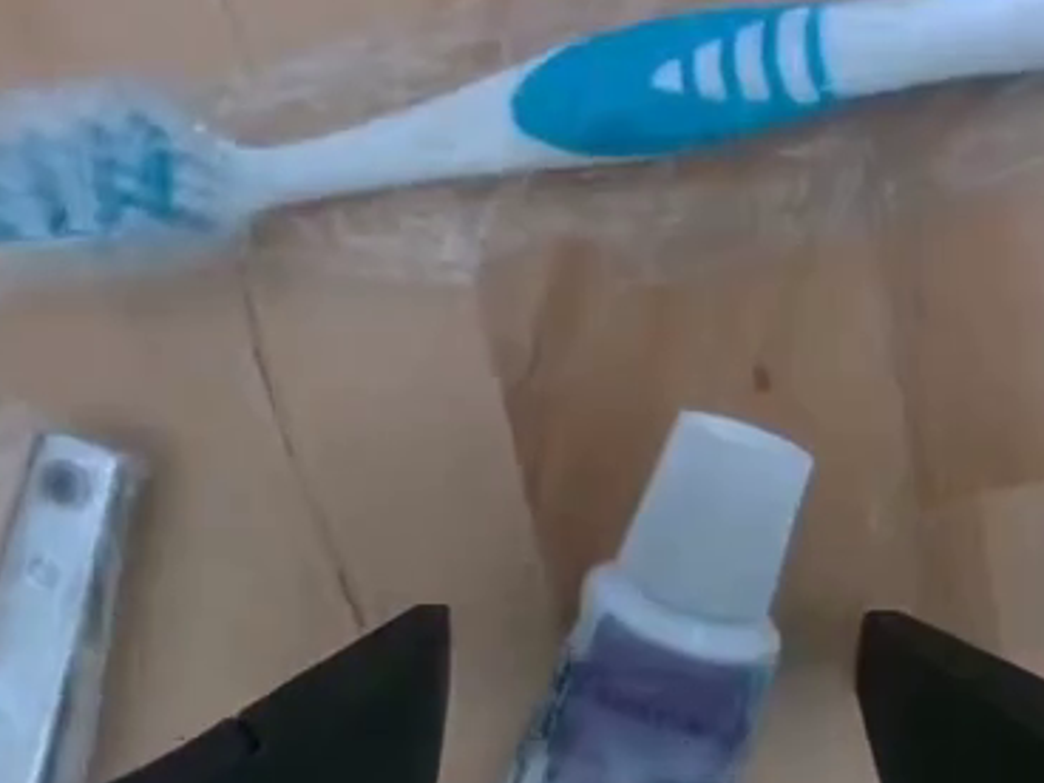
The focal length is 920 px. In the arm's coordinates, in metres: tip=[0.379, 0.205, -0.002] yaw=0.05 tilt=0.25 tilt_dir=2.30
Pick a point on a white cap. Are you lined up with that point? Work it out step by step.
White cap: at (685, 563)
Going straight down, the gripper lands at: (674, 640)
Gap right in the picture ≈ 0.002 m
Gap up in the picture ≈ 0.012 m
Picture right, in the arm's axes = (cos(yaw), sin(yaw)) = (cos(0.05), sin(0.05)) = (0.999, 0.050)
Picture up, in the arm's axes = (-sin(yaw), cos(yaw)) = (-0.050, 0.999)
Move = gap right · picture right + gap up · picture up = 0.002 · (0.999, 0.050) + 0.012 · (-0.050, 0.999) = (0.001, 0.012) m
Target = tip + move = (0.379, 0.205) + (0.001, 0.012) = (0.380, 0.217) m
Distance to move = √(0.001² + 0.012²) = 0.012 m
Lined up (within 0.02 m)? 0.012 < 0.02, so yes
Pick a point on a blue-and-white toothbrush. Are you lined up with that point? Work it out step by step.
Blue-and-white toothbrush: at (622, 83)
Going straight down, the gripper lands at: (674, 640)
Gap right in the picture ≈ -0.006 m
Gap up in the picture ≈ 0.061 m
Picture right, in the arm's axes = (cos(yaw), sin(yaw)) = (cos(0.05), sin(0.05)) = (0.999, 0.050)
Picture up, in the arm's axes = (-sin(yaw), cos(yaw)) = (-0.050, 0.999)
Move = gap right · picture right + gap up · picture up = -0.006 · (0.999, 0.050) + 0.061 · (-0.050, 0.999) = (-0.009, 0.061) m
Target = tip + move = (0.379, 0.205) + (-0.009, 0.061) = (0.370, 0.266) m
Distance to move = √((-0.009)² + 0.061²) = 0.062 m
Lined up (within 0.02 m)? 0.062 ≥ 0.02, so no
